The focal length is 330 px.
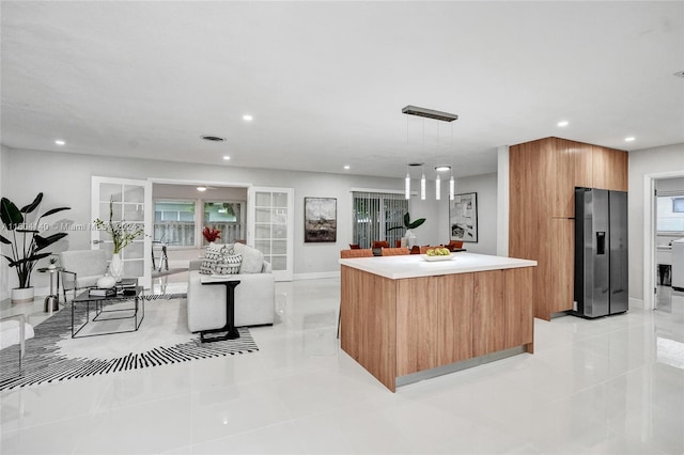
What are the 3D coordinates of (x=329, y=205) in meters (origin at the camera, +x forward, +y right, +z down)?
(7.88, -0.29, -0.52)

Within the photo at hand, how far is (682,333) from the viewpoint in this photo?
13.1 feet

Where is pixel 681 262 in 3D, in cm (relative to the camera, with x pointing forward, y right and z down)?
(636, 651, 67)

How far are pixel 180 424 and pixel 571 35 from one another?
3.53 metres

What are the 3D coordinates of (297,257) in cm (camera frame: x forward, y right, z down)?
(764, -102, 70)

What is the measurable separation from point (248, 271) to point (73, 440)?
2.44 meters

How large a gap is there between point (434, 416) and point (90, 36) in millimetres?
3407

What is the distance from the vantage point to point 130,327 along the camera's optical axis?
4.11m

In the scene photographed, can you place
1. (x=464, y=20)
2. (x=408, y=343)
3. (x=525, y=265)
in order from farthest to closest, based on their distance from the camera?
(x=525, y=265)
(x=408, y=343)
(x=464, y=20)

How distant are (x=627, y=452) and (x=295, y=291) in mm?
5164

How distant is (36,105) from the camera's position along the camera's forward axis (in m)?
3.44

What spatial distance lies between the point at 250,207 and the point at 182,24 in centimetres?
525

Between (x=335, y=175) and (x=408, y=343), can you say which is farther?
(x=335, y=175)

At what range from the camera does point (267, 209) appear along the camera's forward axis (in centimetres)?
729

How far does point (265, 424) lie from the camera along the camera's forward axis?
213 cm

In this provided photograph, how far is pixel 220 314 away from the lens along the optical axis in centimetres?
398

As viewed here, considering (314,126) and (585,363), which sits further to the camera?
(314,126)

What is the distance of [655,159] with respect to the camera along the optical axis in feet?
16.7

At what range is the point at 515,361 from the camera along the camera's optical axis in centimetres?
314

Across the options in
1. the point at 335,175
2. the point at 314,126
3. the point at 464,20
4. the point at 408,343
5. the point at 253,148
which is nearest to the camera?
the point at 464,20

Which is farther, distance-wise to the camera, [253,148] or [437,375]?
[253,148]

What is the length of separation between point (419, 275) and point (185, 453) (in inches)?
74.5

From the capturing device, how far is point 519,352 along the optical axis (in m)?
3.33
